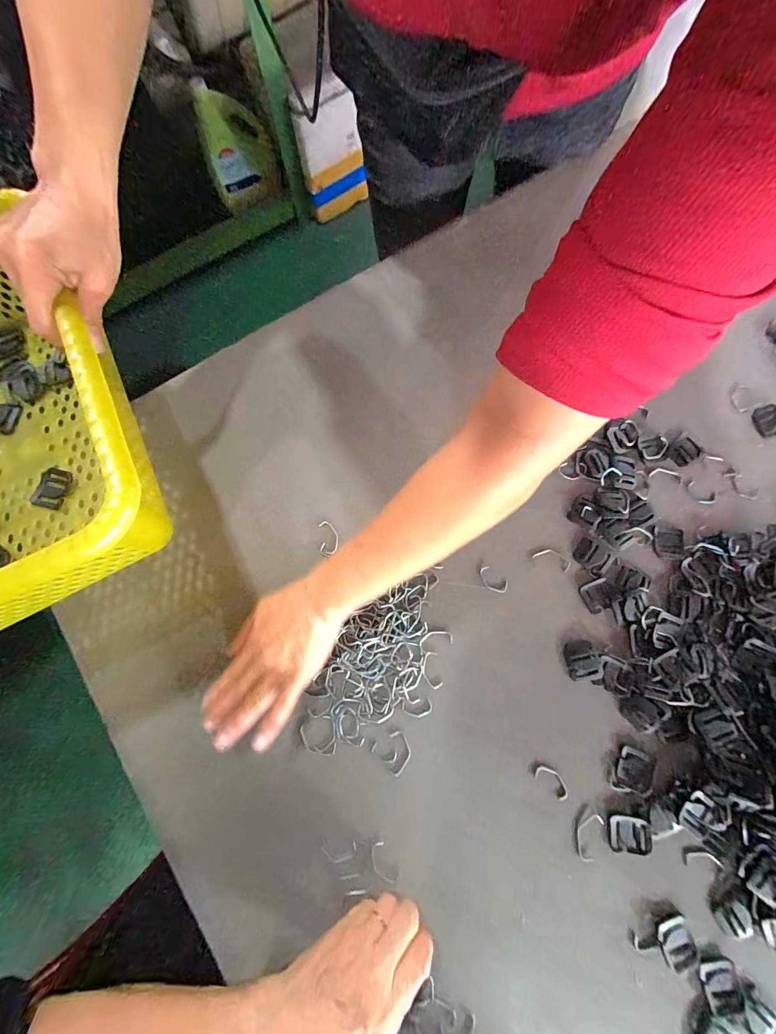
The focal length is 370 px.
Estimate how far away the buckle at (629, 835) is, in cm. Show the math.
Endpoints: (607, 835), (651, 835)
Actual size ≈ 4.0 cm
Size in the image = 651 - 607 = 44 px
Distance = focal length · actual size / size in the image = 370 · 4.0 / 44 = 33.6 cm
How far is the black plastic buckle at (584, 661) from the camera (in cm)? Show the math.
Endpoints: (581, 639), (581, 681)
Actual size ≈ 4.0 cm
Size in the image = 681 - 639 = 42 px
Distance = focal length · actual size / size in the image = 370 · 4.0 / 42 = 35.2 cm
